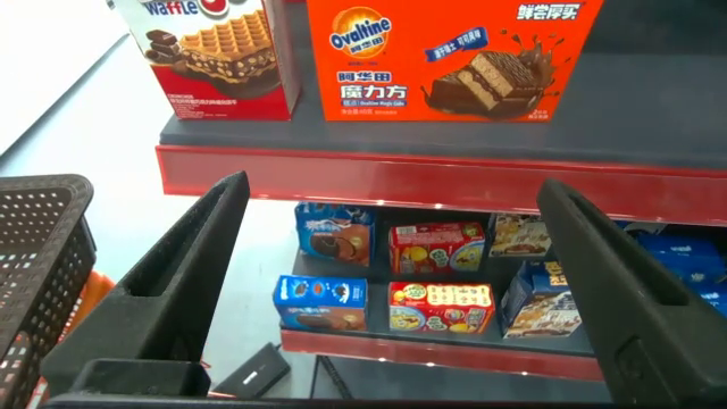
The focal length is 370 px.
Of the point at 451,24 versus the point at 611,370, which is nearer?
the point at 611,370

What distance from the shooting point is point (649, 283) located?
86 mm

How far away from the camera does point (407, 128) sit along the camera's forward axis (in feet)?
0.839

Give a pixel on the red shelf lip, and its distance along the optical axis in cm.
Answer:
(456, 181), 24.3 cm

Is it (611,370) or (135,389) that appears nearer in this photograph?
(135,389)

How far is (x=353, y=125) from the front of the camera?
0.261 m

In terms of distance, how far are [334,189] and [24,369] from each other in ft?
0.803

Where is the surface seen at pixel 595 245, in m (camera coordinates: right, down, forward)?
(0.060, 0.009, 0.096)

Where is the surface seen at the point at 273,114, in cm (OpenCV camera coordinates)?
(-6.3, -6.6, 25.8)

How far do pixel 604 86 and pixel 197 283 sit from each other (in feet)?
1.003

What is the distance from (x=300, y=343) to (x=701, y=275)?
53.7 centimetres

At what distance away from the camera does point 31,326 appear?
0.254 meters

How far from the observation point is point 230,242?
114mm

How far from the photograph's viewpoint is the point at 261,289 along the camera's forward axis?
1.042 m

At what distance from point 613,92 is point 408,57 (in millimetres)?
161

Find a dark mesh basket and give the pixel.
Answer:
(41, 273)

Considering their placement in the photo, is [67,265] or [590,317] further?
[67,265]

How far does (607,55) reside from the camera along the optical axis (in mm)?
301

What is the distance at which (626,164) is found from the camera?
9.18 inches
